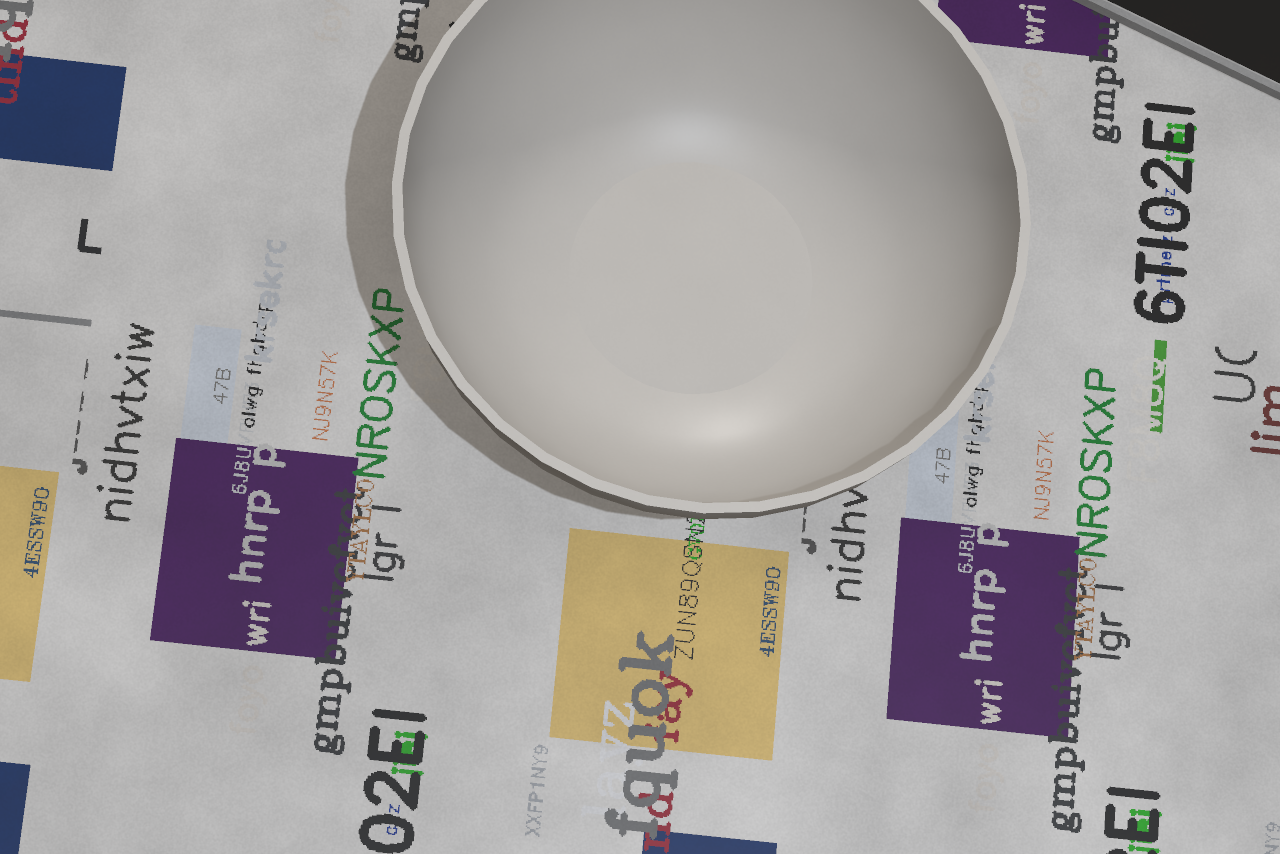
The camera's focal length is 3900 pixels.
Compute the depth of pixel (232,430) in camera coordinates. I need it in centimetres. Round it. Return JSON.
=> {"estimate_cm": 116}
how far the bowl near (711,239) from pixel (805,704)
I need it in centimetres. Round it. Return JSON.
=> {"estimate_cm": 15}
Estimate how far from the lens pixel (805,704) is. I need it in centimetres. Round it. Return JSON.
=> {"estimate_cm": 115}
